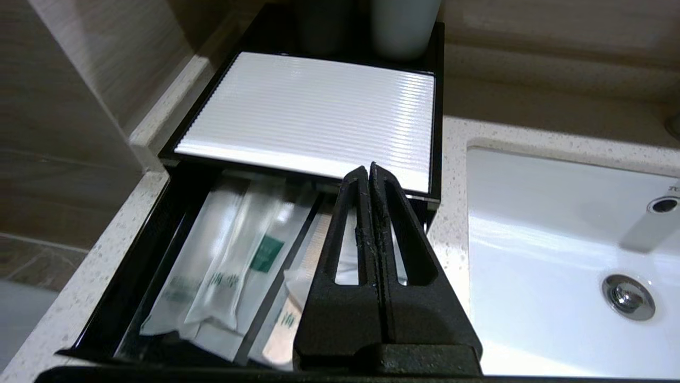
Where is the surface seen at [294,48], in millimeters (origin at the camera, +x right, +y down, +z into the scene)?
(-46, -151, 351)

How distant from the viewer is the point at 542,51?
0.398 meters

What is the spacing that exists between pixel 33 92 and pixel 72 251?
0.409 metres

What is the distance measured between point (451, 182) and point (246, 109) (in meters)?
0.205

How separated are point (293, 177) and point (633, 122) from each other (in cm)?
39.6

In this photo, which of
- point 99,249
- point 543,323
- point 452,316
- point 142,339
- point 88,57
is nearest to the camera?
point 452,316

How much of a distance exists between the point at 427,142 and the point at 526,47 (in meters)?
0.230

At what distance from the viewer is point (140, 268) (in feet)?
0.791

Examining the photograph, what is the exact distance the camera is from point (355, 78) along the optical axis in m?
0.325

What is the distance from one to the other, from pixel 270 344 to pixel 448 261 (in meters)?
0.156

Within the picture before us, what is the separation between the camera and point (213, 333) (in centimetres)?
22.4

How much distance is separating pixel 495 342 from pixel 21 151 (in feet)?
1.796

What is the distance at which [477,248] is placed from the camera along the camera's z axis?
1.445ft

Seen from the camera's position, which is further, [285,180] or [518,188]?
[518,188]

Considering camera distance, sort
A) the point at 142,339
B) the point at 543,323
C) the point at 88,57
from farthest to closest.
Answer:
the point at 543,323 > the point at 88,57 > the point at 142,339

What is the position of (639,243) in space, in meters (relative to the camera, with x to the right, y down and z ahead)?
(0.384, 0.060, 0.436)

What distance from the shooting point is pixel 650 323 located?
1.294ft

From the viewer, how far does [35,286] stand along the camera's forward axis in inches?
21.56

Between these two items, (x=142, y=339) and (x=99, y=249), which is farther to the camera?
(x=99, y=249)

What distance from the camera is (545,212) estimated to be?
1.407 feet

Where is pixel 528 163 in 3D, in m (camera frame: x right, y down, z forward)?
(0.209, -0.037, 0.381)

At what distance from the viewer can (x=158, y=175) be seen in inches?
13.36
